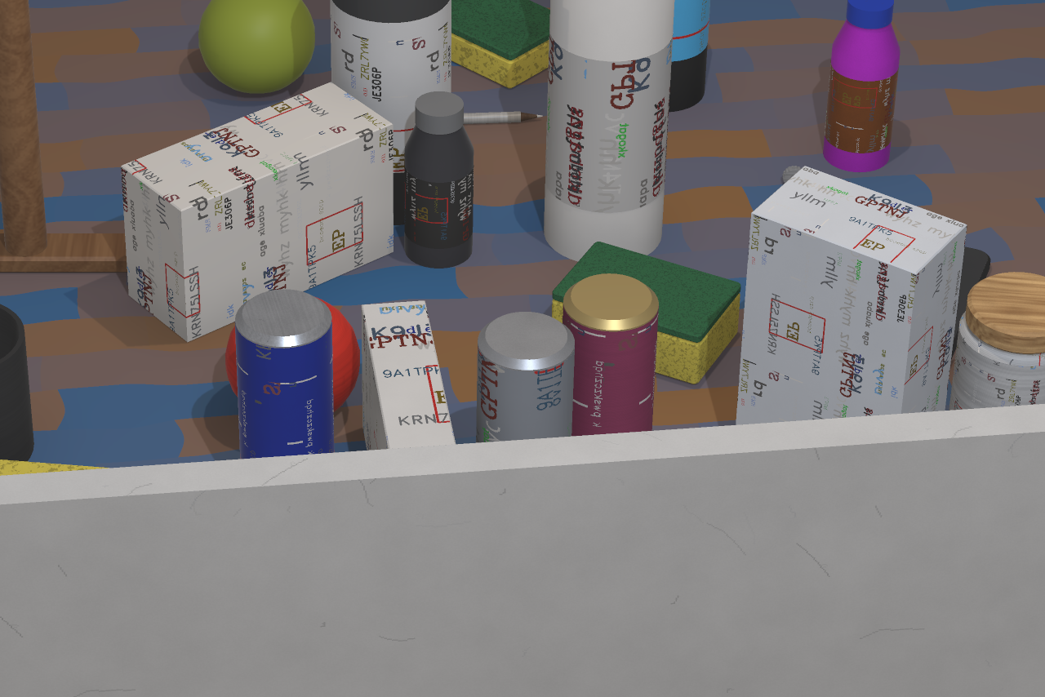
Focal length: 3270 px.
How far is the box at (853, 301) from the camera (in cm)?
180.5
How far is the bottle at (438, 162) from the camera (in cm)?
212.5
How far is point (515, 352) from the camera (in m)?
1.768
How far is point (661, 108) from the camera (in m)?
2.027
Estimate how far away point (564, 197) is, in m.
2.057
